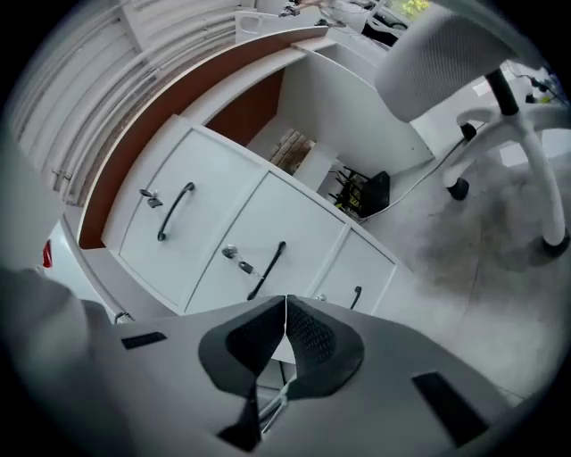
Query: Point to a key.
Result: 245,267
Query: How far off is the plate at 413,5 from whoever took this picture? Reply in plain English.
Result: The camera can't see the plate from here.
